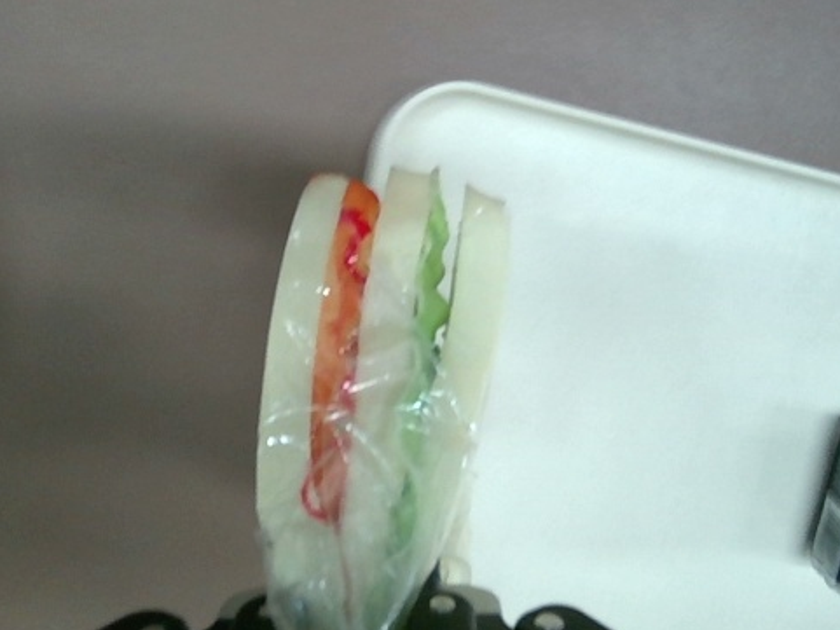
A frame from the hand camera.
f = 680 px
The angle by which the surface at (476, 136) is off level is 3°.
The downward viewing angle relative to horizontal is 74°.
